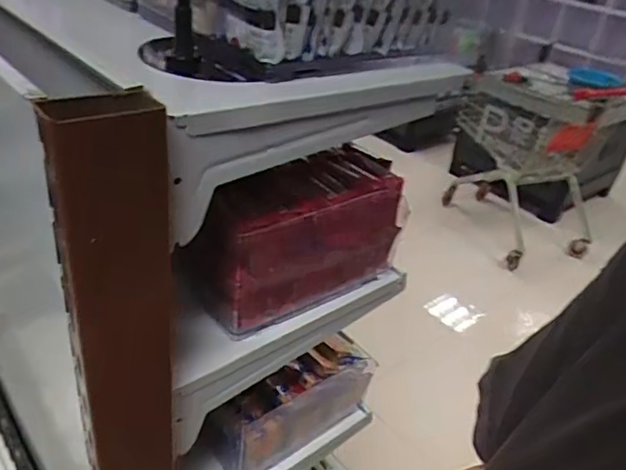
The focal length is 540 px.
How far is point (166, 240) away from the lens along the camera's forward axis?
18.69 inches

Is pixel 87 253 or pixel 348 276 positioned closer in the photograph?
pixel 87 253

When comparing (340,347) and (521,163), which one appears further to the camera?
(521,163)

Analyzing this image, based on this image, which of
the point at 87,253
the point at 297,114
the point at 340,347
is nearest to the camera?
the point at 87,253

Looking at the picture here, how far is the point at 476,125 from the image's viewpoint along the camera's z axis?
102.91 inches

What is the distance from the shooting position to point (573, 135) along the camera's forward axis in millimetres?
2371

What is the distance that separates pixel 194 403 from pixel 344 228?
0.27 m

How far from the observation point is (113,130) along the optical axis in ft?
1.24

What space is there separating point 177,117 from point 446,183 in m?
2.60

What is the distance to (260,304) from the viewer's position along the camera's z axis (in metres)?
0.63

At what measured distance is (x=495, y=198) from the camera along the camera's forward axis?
106.50 inches

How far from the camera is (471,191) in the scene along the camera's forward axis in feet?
8.74

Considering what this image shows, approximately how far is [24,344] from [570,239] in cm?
228.2

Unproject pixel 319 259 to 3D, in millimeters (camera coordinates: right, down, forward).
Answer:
(8, 30, 653)

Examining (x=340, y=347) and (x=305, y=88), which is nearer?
(x=305, y=88)

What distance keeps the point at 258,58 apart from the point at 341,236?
0.24 meters

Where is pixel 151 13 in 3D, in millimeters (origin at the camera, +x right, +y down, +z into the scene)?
(-195, -266, 646)

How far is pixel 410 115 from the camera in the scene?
590 millimetres

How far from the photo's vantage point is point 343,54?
0.54 meters

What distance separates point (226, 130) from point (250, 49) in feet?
0.36

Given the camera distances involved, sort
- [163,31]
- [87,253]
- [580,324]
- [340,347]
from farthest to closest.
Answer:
[340,347]
[163,31]
[87,253]
[580,324]

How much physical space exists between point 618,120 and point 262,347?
7.603ft

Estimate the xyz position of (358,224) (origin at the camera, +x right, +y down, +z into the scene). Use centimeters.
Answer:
(5.6, -1.3, 66.4)
